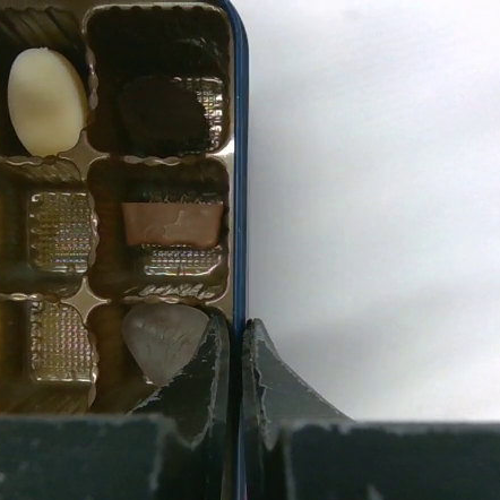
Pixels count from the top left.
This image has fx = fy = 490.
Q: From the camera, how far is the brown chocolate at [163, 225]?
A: 17.6 centimetres
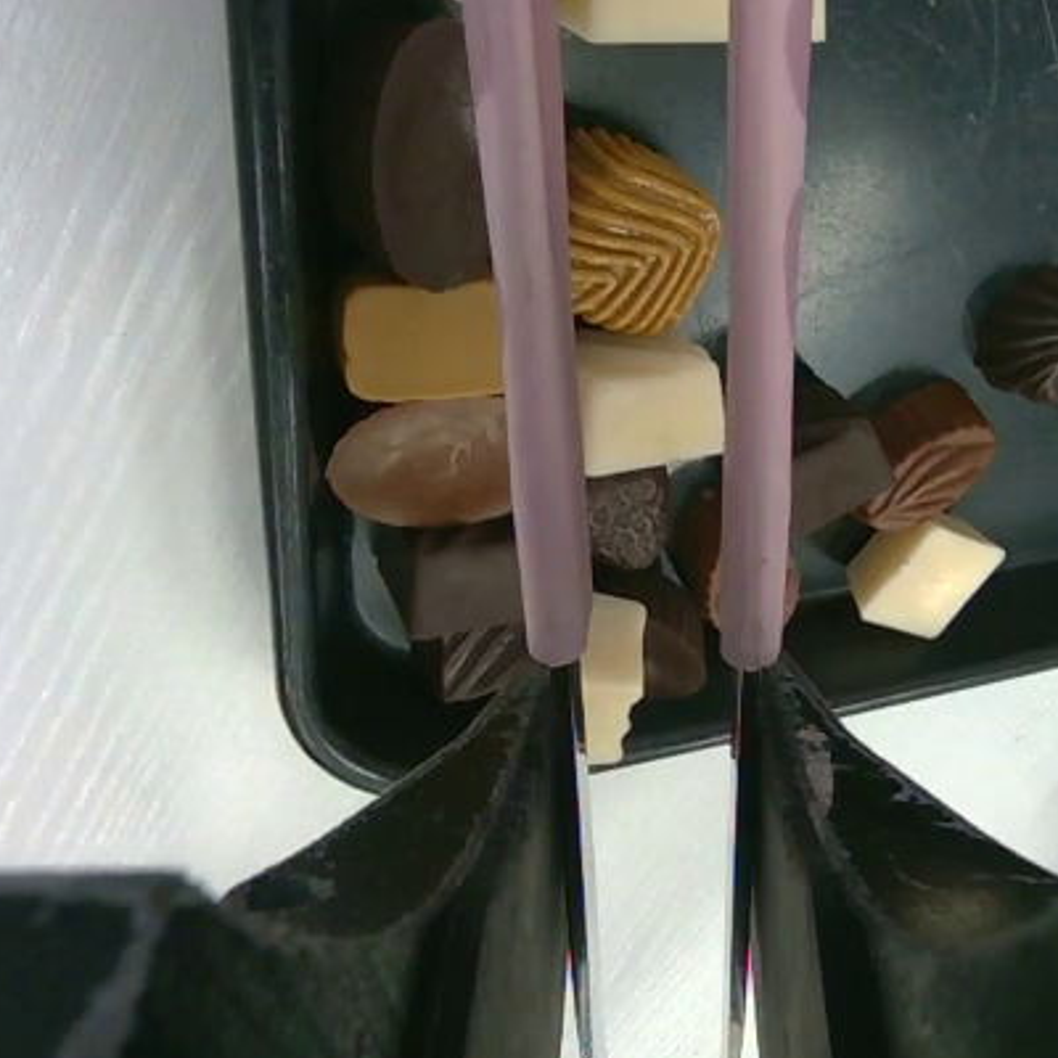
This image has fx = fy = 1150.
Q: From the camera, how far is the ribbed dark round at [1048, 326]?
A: 23.0 centimetres
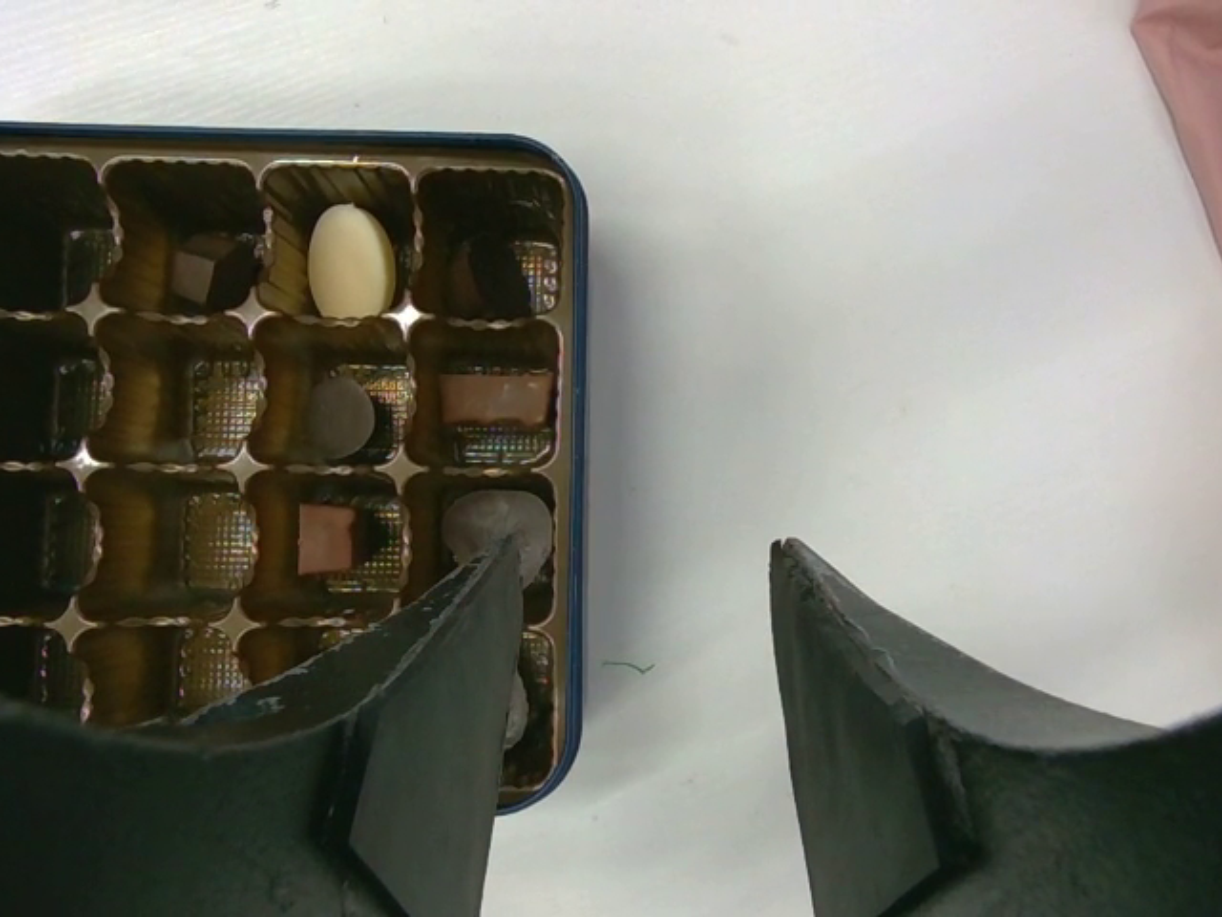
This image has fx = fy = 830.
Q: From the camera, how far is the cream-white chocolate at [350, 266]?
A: 24.9 centimetres
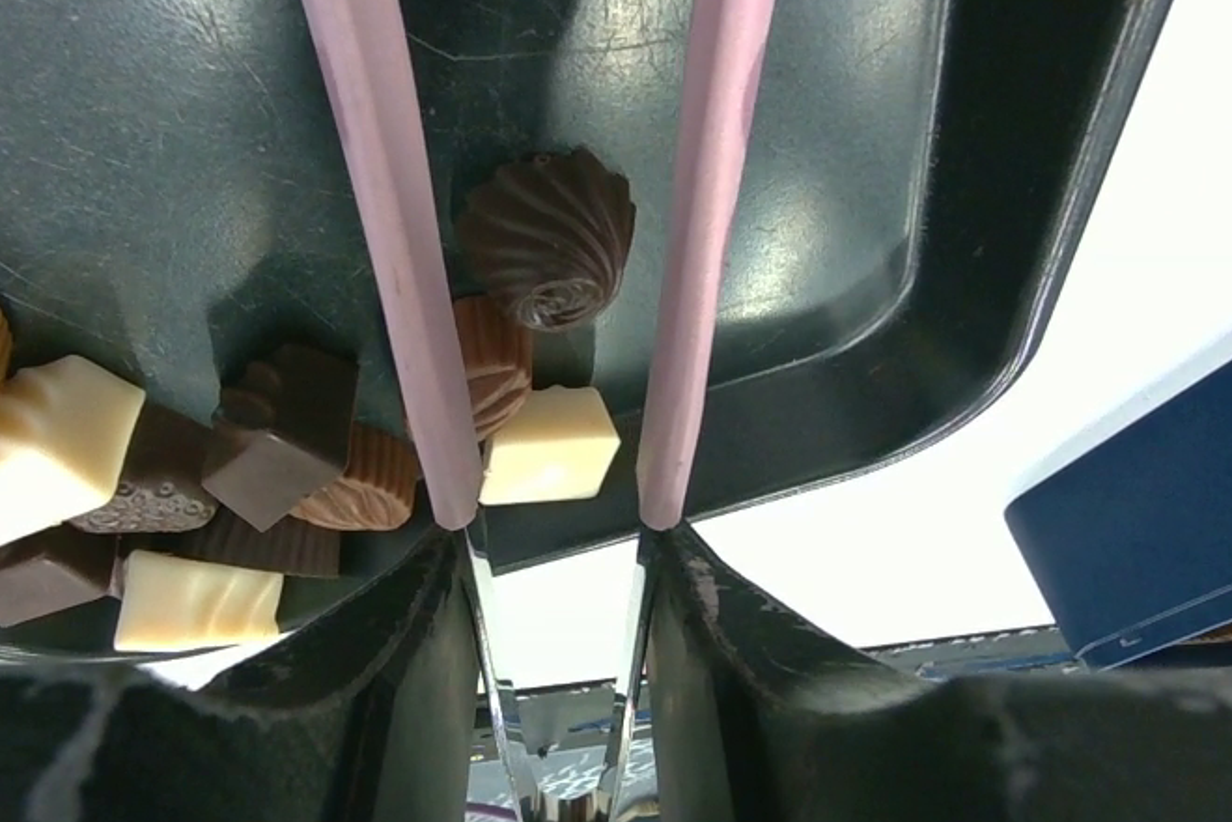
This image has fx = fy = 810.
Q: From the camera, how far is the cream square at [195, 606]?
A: 17.1 centimetres
